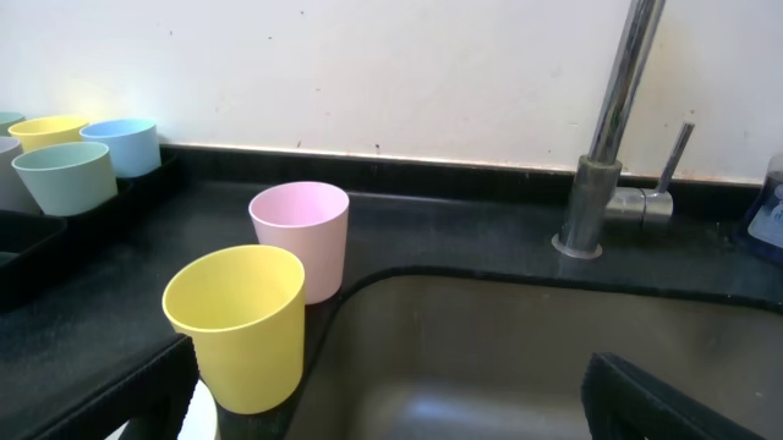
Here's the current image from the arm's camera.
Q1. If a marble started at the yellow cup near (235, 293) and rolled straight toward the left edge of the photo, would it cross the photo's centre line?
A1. No.

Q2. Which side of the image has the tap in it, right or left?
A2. Right.

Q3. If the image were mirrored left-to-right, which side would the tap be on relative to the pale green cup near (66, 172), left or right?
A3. Left.

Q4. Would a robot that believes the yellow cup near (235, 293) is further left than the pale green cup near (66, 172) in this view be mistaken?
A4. Yes.

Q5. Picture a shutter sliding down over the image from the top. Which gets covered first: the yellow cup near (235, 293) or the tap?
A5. The tap.

